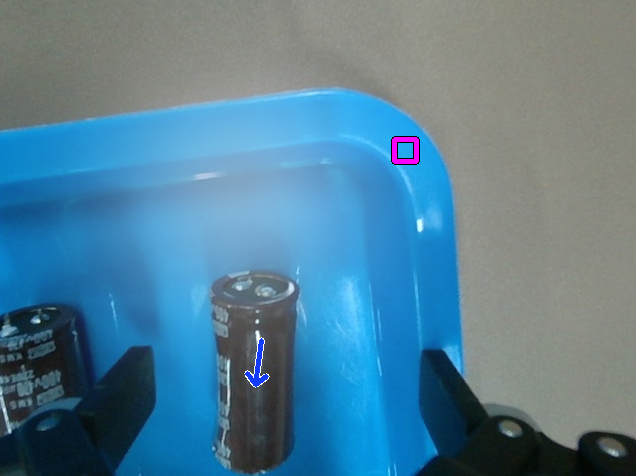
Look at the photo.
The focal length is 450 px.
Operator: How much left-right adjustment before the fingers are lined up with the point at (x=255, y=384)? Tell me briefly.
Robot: Something like 8 millimeters left.
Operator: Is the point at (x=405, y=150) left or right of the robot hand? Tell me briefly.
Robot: Going by the photo, right.
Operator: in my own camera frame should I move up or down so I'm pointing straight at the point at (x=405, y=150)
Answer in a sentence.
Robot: I'd say up.
